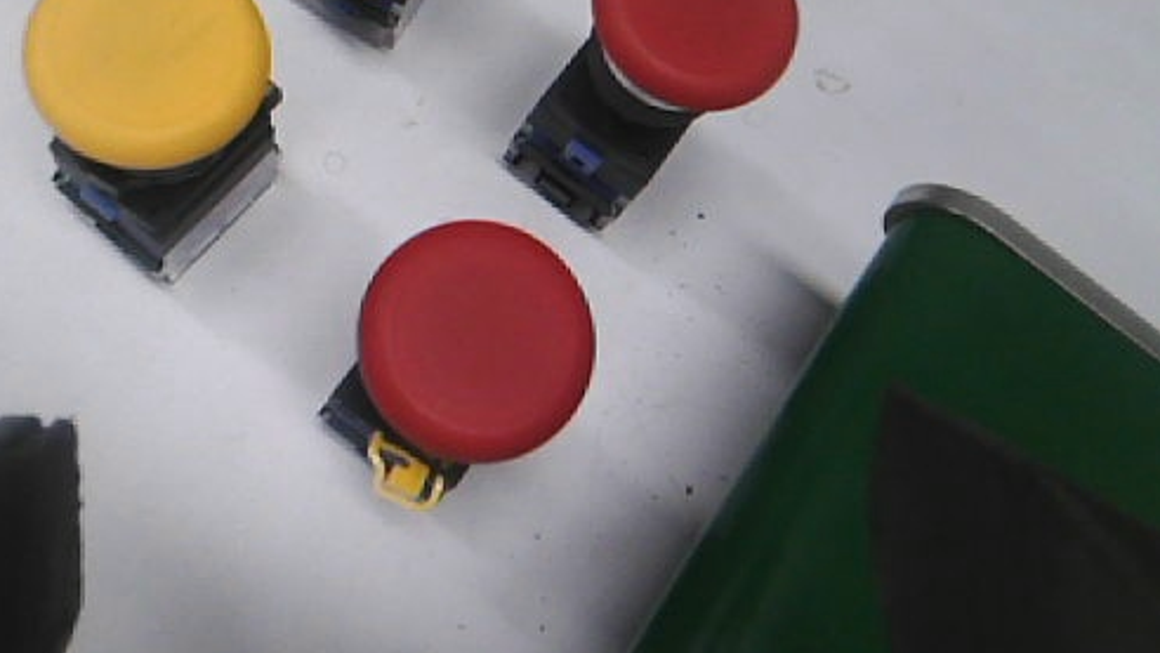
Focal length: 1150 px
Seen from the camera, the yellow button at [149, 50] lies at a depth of 18 centimeters.
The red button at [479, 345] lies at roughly 18 centimeters from the camera.
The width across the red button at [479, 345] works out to 4 centimeters.
